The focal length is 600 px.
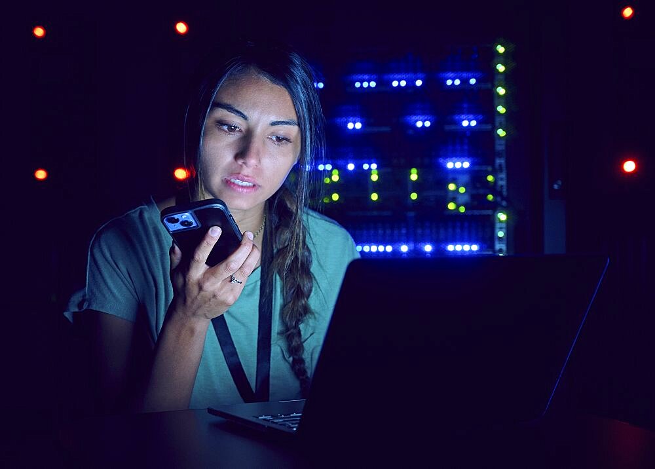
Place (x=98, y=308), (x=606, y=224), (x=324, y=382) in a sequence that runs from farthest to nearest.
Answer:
(x=606, y=224) > (x=98, y=308) > (x=324, y=382)

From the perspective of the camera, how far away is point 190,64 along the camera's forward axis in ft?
8.40

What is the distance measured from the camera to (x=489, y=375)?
2.49ft

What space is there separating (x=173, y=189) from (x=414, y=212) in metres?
1.06

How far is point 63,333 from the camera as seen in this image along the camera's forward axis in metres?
2.43

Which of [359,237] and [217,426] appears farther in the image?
[359,237]

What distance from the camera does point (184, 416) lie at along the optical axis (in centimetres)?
91

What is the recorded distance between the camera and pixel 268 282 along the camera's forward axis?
1.49m

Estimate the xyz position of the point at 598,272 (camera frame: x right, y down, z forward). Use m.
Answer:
(0.36, 0.05, 0.78)

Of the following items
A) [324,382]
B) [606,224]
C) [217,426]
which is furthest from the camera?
[606,224]

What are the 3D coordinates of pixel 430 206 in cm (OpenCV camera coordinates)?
(45, -13, 262)

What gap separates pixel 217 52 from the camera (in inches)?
59.1

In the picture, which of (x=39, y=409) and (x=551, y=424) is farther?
(x=39, y=409)

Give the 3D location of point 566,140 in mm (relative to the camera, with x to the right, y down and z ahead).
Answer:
(979, -385, 2441)

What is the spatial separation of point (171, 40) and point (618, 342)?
2.20 metres

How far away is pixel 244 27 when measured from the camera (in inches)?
103

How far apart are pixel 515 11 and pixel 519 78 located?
286 mm

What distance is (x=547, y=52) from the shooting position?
245 centimetres

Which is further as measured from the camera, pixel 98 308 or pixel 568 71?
pixel 568 71

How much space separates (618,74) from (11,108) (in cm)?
246

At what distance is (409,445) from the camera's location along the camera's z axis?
0.78 meters

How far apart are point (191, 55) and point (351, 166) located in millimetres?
837

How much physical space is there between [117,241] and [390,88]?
1.59 meters
